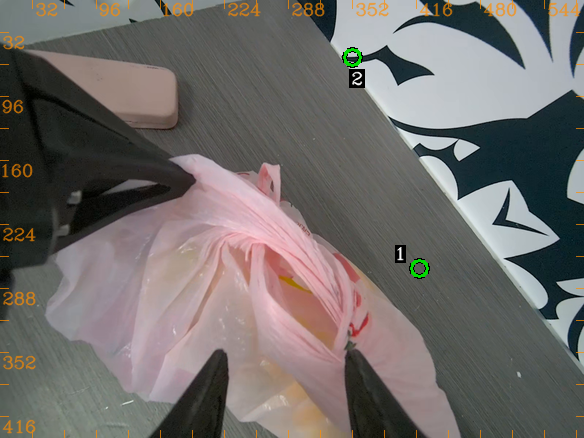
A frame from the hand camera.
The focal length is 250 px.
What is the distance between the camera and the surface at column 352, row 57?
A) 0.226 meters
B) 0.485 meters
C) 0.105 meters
B)
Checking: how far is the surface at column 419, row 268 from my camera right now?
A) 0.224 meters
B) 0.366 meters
B)
